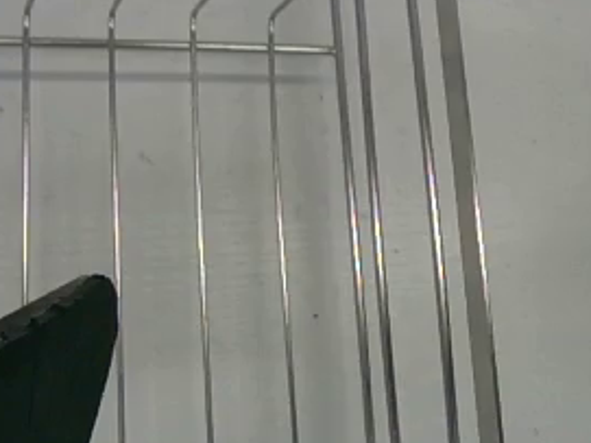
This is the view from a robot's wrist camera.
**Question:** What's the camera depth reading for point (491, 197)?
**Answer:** Point (491, 197) sits about 369 mm away.

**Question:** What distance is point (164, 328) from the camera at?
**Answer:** Depth: 333 mm.

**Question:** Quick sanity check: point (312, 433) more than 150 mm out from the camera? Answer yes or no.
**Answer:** yes

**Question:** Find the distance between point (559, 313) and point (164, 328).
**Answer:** My estimate is 168 mm.

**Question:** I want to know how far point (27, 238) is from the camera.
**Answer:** Its depth is about 330 mm.

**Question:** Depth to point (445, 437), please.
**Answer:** Its depth is about 345 mm.

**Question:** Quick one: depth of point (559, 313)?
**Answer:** Somewhere near 364 mm.

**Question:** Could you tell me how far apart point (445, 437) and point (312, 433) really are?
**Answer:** approx 55 mm

